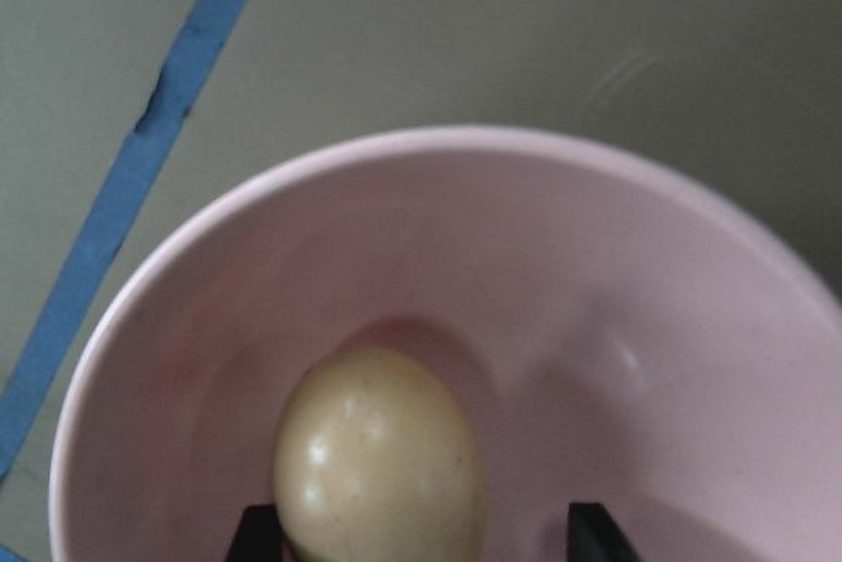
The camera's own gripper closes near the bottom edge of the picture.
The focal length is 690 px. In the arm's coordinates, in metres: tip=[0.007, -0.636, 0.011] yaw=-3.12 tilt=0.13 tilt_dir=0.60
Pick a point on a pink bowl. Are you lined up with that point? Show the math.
Pink bowl: pixel (633, 304)
Going straight down, the gripper lands at: (421, 537)
Error right in the image ≈ 0.040 m
Error up in the image ≈ 0.060 m
Image right, in the arm's axes = (cos(yaw), sin(yaw)) = (cos(-3.12), sin(-3.12)) = (-1.000, -0.022)
Image up, in the arm's axes = (-sin(yaw), cos(yaw)) = (0.022, -1.000)
Move = error right × image right + error up × image up = 0.040 × (-1.000, -0.022) + 0.060 × (0.022, -1.000) = (-0.039, -0.061) m
Target = tip + move = (0.007, -0.636) + (-0.039, -0.061) = (-0.032, -0.697) m
Distance to move = √((-0.039)² + (-0.061)²) = 0.072 m
Lined up (within 0.02 m)? 0.072 ≥ 0.02, so no
